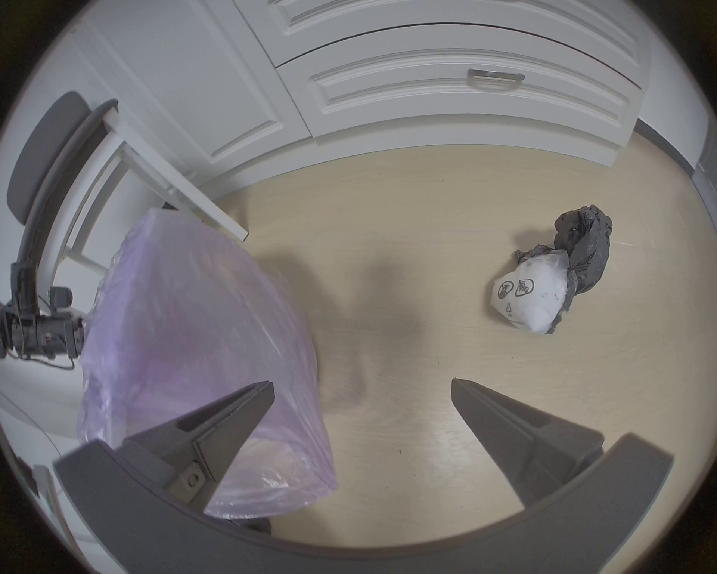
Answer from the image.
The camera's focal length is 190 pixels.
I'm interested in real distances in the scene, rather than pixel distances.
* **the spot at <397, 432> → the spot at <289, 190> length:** 559 millimetres
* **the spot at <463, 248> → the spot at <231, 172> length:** 695 millimetres
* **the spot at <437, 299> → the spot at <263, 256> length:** 352 millimetres
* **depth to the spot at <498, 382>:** 191 millimetres
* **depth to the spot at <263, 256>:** 393 millimetres
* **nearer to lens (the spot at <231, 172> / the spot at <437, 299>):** The spot at <437, 299>
